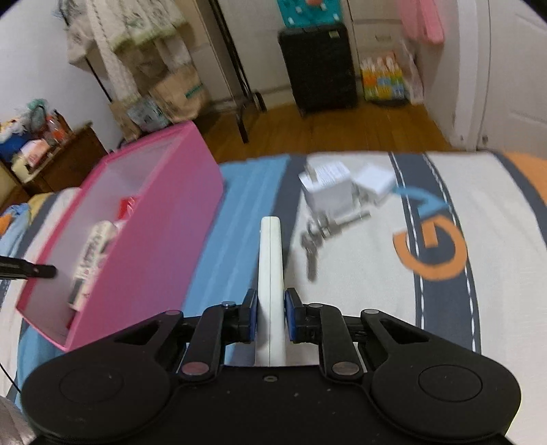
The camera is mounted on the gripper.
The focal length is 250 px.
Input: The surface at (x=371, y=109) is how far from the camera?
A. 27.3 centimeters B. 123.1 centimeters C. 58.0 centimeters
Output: B
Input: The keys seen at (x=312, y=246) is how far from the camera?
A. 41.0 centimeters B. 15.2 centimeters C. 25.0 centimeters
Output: C
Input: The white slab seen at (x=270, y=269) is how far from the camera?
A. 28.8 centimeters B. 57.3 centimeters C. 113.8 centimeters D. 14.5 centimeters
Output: D
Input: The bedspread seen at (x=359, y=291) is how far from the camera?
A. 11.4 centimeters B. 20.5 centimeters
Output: B
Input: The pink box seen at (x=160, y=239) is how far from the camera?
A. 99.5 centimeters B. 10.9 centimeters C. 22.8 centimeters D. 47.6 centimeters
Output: C
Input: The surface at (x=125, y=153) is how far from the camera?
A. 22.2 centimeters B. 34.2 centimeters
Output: B
